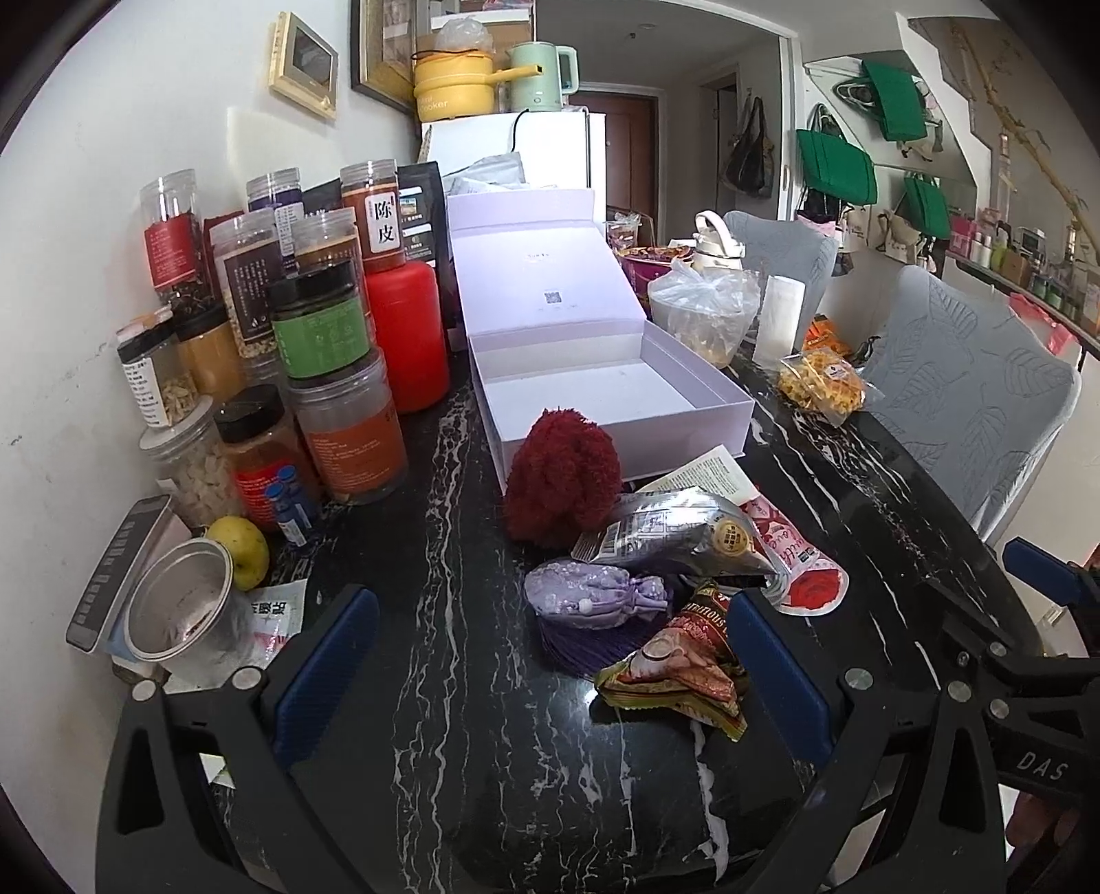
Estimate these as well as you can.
Prompt: Check whether the fluffy dark red yarn ball located at 563,479 measures more than 2 inches from side to side.
Response: yes

Prompt: Estimate the distance from the camera to the fluffy dark red yarn ball located at 563,479. Measure in inches. Number only.
Response: 8.8

Prompt: How far does the white cardboard box located at 559,333 lie from the point of view of this shot in inches? Number only.
Response: 19.1

